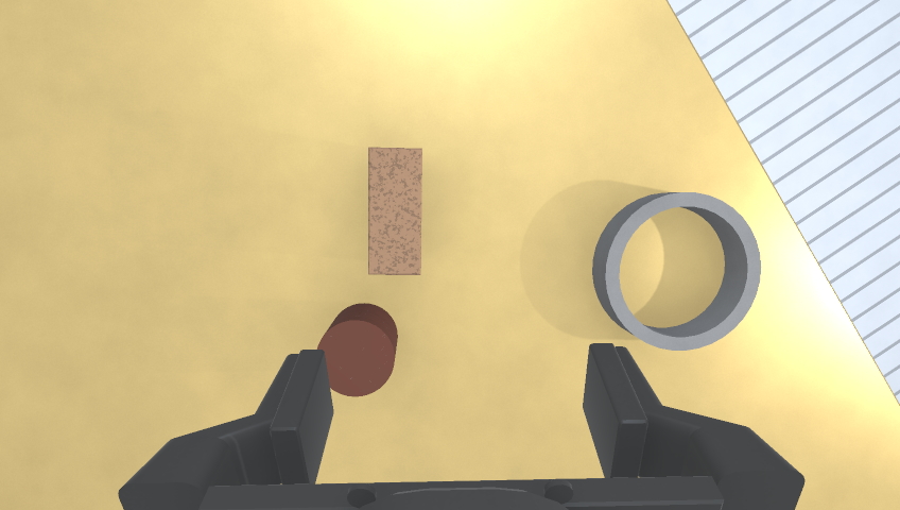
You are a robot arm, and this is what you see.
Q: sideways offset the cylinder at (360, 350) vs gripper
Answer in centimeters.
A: 4.8 cm to the left.
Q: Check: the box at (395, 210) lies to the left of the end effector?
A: Yes.
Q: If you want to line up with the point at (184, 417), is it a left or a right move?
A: Left.
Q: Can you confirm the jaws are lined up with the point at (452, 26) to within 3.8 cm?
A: No.
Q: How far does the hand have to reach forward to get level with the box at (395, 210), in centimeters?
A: Around 13.5 cm.
